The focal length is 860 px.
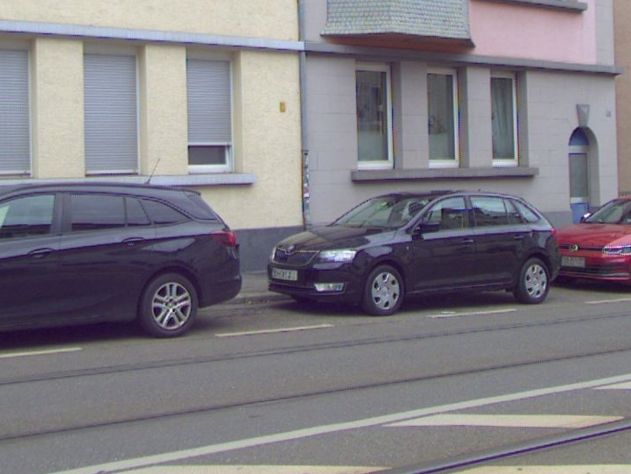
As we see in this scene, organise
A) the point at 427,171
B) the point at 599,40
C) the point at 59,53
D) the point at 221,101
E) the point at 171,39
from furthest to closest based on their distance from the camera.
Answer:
the point at 599,40
the point at 427,171
the point at 221,101
the point at 171,39
the point at 59,53

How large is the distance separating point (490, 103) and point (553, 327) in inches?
380

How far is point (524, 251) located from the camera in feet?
39.4

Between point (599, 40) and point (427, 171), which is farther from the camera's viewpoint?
point (599, 40)

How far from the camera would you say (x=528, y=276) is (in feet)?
39.3

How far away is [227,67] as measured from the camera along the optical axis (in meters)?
13.7

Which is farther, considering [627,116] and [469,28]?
[627,116]

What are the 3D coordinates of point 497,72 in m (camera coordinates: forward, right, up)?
(18.12, 3.68, 3.27)

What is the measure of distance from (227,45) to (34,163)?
3.81 m

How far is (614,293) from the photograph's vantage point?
12084mm

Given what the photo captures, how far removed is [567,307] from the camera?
10.7 metres

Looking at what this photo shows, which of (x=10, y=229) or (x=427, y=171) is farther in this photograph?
(x=427, y=171)

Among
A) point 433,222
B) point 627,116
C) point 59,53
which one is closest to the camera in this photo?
point 433,222

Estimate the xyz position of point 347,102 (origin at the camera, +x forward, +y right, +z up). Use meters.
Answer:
(14.90, 0.52, 2.22)

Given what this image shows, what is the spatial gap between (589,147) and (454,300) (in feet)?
30.9

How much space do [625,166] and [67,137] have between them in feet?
51.3

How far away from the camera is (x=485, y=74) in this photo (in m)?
17.2

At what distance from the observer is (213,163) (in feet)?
44.8

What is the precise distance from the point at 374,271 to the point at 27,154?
200 inches

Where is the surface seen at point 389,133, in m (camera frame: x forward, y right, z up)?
(15.82, 1.30, 1.81)

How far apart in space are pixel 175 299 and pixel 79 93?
4.70 m

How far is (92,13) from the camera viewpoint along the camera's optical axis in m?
11.9

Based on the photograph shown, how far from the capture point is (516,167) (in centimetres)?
1766
